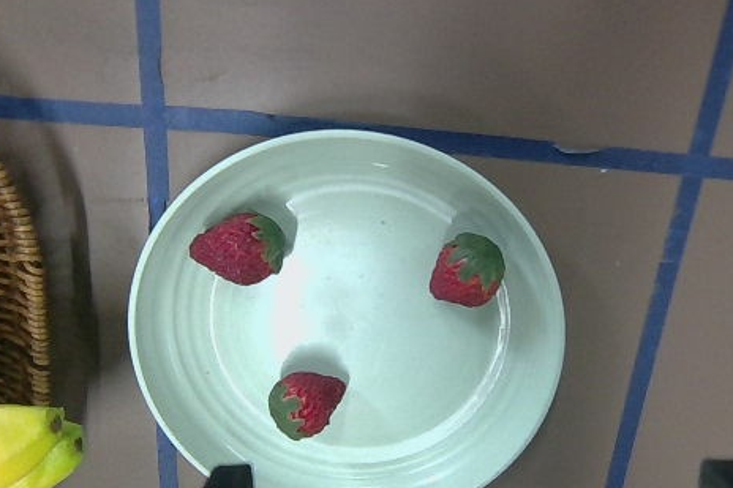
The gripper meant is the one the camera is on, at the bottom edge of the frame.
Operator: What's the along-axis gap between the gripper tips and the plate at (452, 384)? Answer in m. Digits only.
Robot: 0.199
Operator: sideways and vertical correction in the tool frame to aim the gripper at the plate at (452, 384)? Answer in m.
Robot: left by 0.001; down by 0.046
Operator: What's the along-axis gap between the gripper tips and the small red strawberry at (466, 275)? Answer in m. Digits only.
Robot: 0.161
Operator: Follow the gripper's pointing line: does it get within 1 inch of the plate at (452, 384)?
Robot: No
